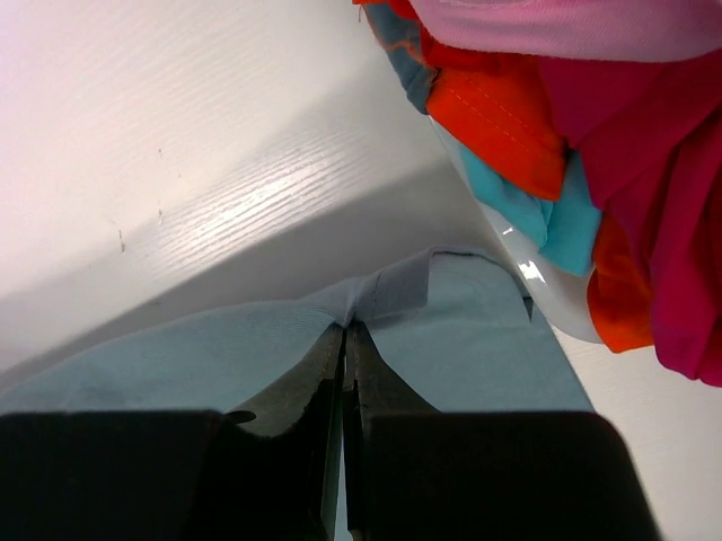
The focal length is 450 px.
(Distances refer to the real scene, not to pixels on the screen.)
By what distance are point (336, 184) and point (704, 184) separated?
0.216m

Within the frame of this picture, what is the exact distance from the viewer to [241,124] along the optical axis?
299mm

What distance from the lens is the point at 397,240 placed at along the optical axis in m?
0.312

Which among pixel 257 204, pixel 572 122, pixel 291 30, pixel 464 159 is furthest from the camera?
pixel 257 204

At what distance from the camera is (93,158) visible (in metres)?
0.320

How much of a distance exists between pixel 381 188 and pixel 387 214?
18mm

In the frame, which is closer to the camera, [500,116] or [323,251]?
[500,116]

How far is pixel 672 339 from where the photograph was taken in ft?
0.514

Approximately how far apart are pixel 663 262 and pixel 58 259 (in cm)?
40.1

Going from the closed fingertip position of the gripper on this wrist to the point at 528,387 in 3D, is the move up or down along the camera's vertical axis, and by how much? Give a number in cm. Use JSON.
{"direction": "down", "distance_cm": 6.4}

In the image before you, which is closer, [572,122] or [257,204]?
[572,122]

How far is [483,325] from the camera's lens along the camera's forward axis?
0.308 metres

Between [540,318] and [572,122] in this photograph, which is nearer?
[572,122]

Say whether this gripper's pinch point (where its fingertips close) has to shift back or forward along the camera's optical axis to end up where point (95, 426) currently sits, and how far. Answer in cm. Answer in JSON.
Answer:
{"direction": "back", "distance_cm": 11.7}

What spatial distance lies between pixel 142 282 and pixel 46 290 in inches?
3.51

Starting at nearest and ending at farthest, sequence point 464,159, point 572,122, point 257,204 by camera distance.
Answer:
point 572,122 → point 464,159 → point 257,204

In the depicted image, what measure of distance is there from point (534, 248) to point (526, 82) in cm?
7.4

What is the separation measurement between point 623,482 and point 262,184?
11.98 inches

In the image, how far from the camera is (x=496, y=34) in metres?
0.109

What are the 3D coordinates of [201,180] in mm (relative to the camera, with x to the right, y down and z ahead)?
(-115, -66, 316)

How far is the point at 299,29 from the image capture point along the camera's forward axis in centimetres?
27.5

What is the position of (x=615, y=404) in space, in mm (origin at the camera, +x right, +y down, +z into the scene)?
(190, 98, 332)

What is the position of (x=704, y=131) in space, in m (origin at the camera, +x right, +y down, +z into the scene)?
(0.092, -0.038, 0.119)

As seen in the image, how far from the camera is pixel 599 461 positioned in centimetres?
3.1

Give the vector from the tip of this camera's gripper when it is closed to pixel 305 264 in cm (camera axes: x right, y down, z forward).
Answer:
(-3.7, -2.6, 17.8)

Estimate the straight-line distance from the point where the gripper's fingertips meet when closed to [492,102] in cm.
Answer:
9.1

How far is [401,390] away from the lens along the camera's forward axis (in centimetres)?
8.7
